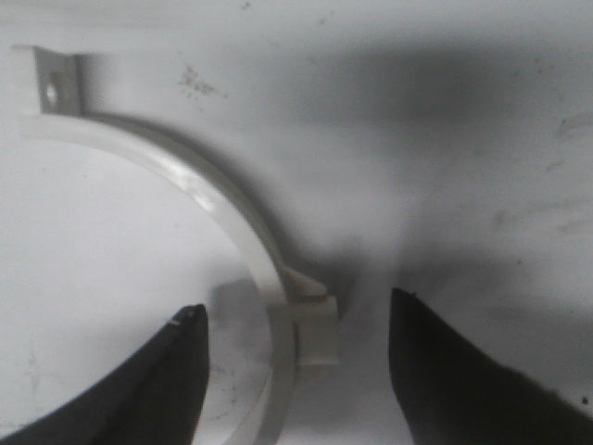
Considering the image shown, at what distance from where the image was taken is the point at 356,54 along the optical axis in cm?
12.8

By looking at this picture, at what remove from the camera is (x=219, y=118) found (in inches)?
5.11

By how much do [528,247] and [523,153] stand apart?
0.028m

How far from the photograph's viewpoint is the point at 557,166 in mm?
134

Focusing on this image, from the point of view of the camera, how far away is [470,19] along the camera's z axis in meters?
0.128

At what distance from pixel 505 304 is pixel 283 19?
107mm

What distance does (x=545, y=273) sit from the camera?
0.139 m

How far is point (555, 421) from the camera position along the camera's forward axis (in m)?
0.064

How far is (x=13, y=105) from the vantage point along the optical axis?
0.423 ft

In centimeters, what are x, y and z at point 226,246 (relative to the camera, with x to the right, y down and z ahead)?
(-2.0, 1.0, 13.6)

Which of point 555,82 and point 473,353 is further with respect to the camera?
point 555,82

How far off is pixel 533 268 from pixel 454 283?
0.079ft

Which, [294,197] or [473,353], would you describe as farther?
[294,197]

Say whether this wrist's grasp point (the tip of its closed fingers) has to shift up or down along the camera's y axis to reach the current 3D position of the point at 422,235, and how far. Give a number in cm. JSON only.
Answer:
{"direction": "up", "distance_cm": 2.5}

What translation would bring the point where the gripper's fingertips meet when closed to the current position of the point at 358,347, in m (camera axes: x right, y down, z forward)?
(0.017, 0.010, 0.026)

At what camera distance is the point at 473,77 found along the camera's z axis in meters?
0.130

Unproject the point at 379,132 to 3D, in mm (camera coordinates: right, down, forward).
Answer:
(25, -23, 132)

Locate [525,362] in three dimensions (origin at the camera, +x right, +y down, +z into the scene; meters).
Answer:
(0.073, 0.047, 0.144)

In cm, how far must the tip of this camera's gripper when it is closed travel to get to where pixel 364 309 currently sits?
3.0

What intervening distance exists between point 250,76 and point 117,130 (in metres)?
0.039

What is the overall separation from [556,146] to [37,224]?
0.152 metres

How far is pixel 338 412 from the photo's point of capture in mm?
146

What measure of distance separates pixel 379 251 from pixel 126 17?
0.097 m

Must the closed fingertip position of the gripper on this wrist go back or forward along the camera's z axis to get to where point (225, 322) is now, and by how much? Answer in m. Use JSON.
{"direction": "forward", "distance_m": 0.024}

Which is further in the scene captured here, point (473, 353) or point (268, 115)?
point (268, 115)
